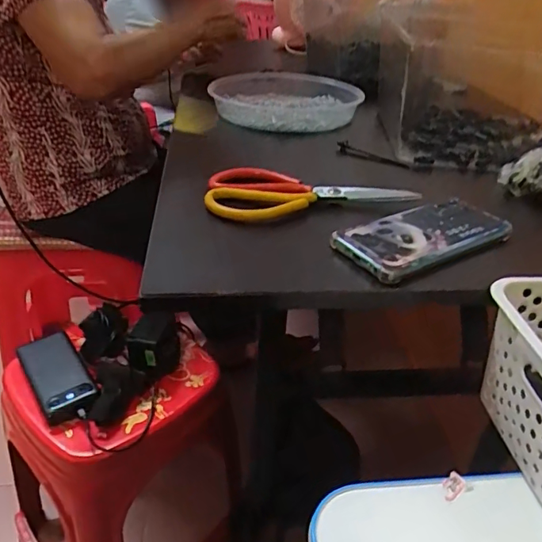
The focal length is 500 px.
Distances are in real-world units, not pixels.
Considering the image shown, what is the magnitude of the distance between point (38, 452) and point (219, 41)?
83.0 centimetres

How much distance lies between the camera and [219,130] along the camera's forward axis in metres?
0.744

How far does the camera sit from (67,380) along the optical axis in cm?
67.7

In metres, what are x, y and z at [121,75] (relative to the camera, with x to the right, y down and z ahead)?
(-0.260, -0.340, 0.868)

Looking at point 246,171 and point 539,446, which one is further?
point 246,171

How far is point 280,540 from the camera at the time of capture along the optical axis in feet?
2.567

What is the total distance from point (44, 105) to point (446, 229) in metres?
0.726

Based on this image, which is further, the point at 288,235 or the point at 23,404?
the point at 23,404

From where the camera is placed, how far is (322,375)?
64.5 centimetres

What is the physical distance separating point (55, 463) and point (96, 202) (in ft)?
1.520

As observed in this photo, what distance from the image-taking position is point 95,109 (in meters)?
0.871

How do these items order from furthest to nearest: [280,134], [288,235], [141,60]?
[141,60], [280,134], [288,235]

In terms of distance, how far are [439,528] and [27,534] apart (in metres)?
0.777

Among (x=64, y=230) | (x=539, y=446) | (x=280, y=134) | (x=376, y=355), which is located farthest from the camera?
(x=64, y=230)

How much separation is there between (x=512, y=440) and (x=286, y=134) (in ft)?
1.694

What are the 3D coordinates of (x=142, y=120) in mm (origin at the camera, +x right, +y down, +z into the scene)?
(-270, -316, 1045)

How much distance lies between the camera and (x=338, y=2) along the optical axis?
1468 mm

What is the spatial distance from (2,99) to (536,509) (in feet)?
3.154

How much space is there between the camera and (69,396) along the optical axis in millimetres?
661

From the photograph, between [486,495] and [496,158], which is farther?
[496,158]

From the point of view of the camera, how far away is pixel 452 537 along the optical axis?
0.335 metres

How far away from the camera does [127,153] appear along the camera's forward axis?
0.952 m

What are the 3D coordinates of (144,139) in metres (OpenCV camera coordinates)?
(-0.261, -0.270, 1.029)
